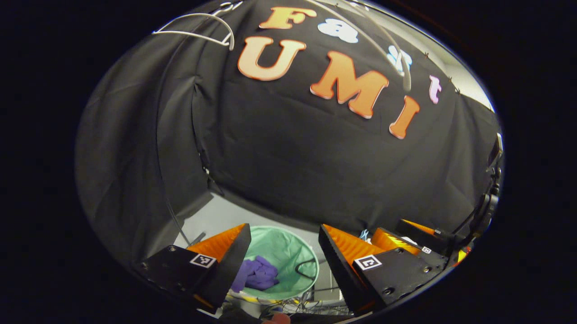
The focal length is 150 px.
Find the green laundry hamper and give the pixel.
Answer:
(288, 245)

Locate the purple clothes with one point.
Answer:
(256, 273)

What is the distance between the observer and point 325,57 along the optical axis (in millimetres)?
382

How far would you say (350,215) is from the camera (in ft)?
2.438
